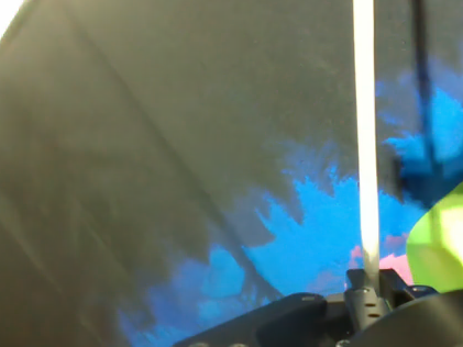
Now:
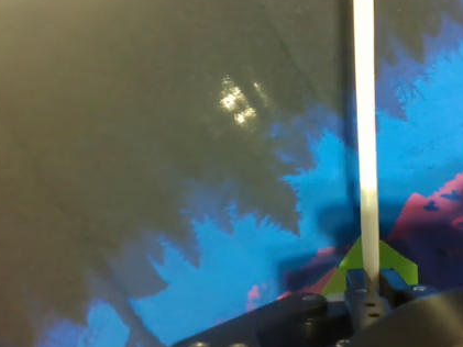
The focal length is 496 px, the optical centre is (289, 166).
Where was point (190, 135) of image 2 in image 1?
[288, 96]
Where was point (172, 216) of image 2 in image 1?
[274, 176]
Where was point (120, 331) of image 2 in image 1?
[237, 272]
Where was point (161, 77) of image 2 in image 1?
[255, 34]
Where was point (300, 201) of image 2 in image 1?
[405, 167]
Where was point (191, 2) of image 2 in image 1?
out of view
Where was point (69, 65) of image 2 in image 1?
[168, 26]
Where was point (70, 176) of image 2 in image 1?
[181, 135]
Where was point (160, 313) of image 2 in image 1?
[269, 261]
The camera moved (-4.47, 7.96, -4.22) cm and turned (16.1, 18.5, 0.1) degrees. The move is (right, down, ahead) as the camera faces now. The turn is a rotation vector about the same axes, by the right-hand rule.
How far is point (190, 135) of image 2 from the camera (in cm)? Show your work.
Match in image 1: (288, 96)
Lens distortion: small
Corrected for the turn = (288, 96) rotated by (-16.1, -18.5, -0.1) degrees = (121, 238)
Shift in y = 238 - 135 = 103 px
Pixels from centre = 238 - 166 = 72 px
Depth = (focal length · move down - pixels from centre · move ahead) / shift = (496 · 7.96 - 72 · (-4.22)) / 103 = (3948.16 - (-303.84)) / 103 = 4252 / 103 = 41.3 cm
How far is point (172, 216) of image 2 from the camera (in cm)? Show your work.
Match in image 1: (274, 176)
Lens distortion: small
Corrected for the turn = (274, 176) rotated by (-16.1, -18.5, -0.1) degrees = (100, 327)
Shift in y = 327 - 216 = 111 px
Pixels from centre = 327 - 166 = 161 px
Depth = (focal length · move down - pixels from centre · move ahead) / shift = (496 · 7.96 - 161 · (-4.22)) / 111 = (3948.16 - (-679.42)) / 111 = 4627.58 / 111 = 41.7 cm
